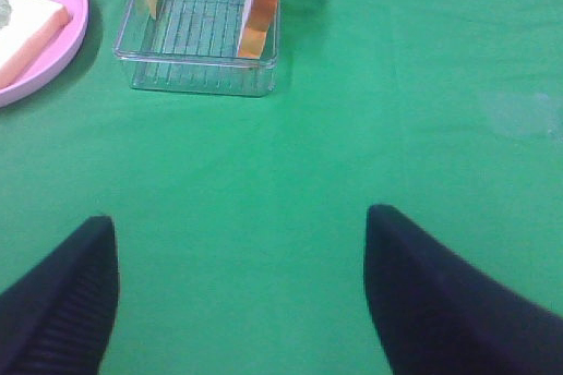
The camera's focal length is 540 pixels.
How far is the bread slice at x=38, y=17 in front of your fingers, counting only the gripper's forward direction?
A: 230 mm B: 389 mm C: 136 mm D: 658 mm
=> B
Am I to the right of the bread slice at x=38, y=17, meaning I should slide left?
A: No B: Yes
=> B
